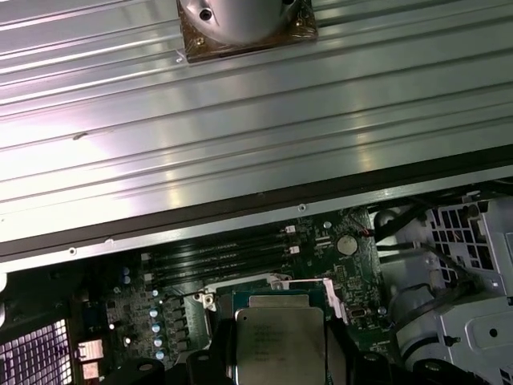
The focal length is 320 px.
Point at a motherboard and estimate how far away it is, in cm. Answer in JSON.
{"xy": [166, 296], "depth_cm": 32.7}
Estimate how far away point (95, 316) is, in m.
0.323
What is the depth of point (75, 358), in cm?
29.2
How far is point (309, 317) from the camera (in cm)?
15.0
